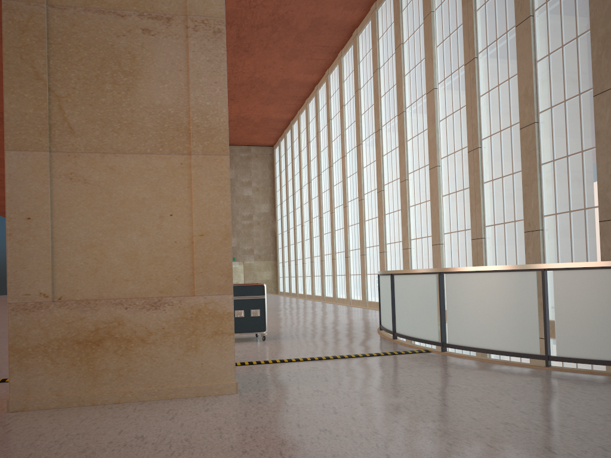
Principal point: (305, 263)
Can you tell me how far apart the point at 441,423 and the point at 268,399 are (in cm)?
246

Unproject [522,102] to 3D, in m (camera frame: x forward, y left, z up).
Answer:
(17.72, -7.28, 5.42)

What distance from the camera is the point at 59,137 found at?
734 centimetres

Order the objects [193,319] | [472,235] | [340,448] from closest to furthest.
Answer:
[340,448] → [193,319] → [472,235]

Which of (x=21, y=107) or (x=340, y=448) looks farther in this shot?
(x=21, y=107)

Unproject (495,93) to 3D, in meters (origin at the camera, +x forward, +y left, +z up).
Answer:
(19.45, -7.00, 6.25)

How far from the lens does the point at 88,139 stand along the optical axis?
24.4 feet

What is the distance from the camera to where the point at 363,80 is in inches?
1292

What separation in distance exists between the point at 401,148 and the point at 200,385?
872 inches

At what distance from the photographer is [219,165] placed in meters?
7.81

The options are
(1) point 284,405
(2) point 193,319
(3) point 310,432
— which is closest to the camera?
(3) point 310,432

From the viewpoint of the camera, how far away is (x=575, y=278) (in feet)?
28.3

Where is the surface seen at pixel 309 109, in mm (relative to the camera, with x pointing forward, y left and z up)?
(46132, -391, 13477)

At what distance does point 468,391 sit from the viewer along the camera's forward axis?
7391 mm

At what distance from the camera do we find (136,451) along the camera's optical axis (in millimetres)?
5252

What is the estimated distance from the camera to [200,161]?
7.75 meters

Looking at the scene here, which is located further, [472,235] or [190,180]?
[472,235]

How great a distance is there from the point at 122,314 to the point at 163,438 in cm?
236

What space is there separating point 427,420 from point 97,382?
14.7ft

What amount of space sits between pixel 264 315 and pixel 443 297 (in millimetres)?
5064

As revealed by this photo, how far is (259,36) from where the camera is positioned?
34.2 metres

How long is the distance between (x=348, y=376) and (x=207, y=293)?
110 inches

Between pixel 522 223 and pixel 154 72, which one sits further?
pixel 522 223
